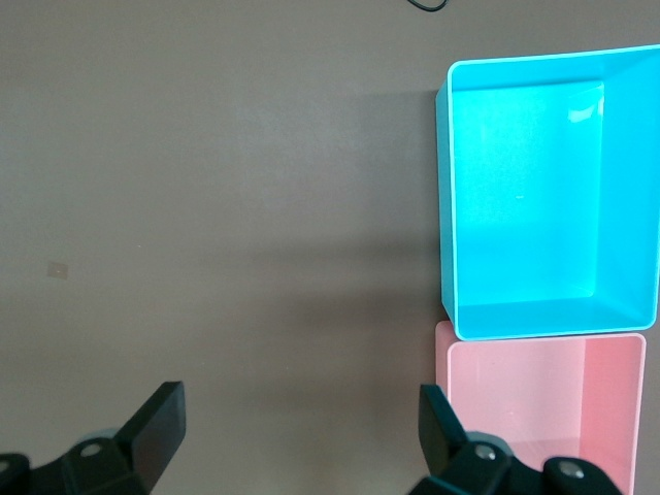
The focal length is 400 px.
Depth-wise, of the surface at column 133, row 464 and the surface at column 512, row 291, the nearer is the surface at column 133, row 464.
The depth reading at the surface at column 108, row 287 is 58.1 centimetres.
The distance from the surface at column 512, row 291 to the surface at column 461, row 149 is 21.6 centimetres.
